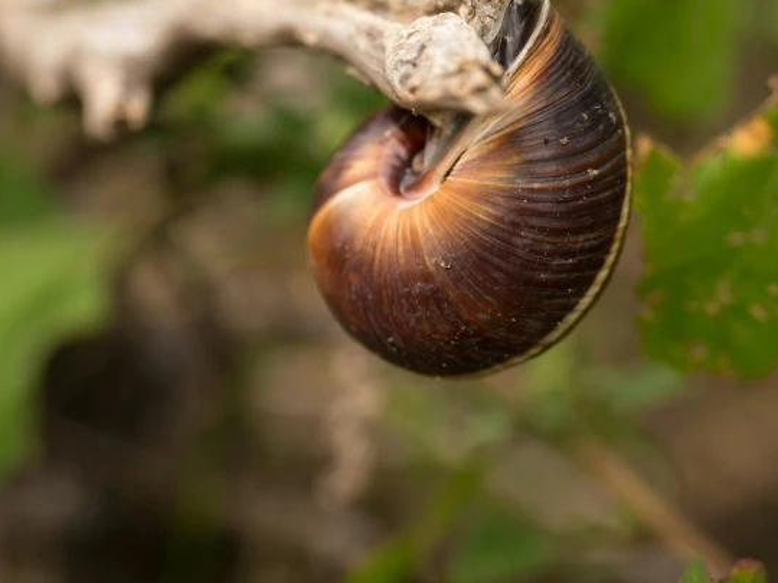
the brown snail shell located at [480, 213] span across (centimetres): 2.2
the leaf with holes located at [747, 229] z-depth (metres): 0.097
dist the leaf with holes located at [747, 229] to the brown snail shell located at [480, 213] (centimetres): 2.6
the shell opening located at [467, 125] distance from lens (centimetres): 8.3
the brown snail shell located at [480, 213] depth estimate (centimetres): 8.0
